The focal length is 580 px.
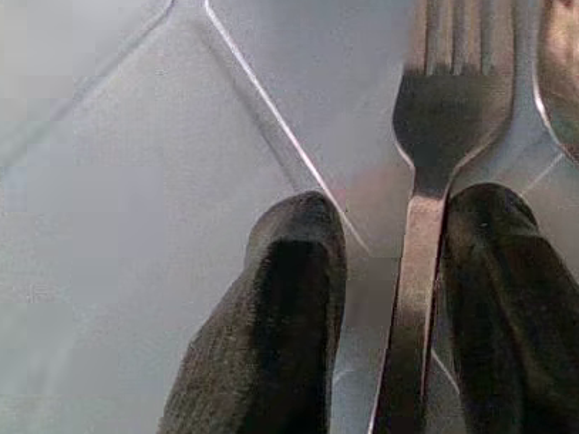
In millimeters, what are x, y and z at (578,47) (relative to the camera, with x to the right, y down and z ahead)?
(54, -32, 101)

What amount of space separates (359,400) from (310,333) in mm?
34

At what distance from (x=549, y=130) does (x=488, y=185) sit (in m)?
0.021

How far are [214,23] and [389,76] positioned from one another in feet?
0.167

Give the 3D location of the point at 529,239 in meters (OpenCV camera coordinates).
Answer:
(0.032, 0.003, 0.075)

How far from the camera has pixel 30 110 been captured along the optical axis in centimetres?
16.8

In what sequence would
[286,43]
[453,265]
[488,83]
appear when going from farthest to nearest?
1. [286,43]
2. [488,83]
3. [453,265]

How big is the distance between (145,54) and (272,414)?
119 millimetres

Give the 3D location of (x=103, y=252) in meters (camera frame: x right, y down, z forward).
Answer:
(-0.044, 0.008, 0.142)

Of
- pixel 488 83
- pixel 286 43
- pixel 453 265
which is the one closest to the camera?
pixel 453 265

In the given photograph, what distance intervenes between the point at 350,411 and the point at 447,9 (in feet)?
0.276

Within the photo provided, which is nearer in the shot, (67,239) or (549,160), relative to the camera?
(549,160)

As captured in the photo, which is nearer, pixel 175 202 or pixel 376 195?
pixel 376 195

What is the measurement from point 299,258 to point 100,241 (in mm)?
81

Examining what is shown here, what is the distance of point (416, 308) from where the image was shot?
0.096 metres

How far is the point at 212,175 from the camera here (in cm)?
13.4

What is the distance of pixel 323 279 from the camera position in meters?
0.075

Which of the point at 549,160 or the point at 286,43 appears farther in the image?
the point at 286,43

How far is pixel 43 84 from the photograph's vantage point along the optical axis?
0.168 metres

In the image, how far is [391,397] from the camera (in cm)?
9.2

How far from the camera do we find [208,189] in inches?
5.23

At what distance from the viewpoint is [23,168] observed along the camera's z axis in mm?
163

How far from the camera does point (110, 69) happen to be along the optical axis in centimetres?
15.8
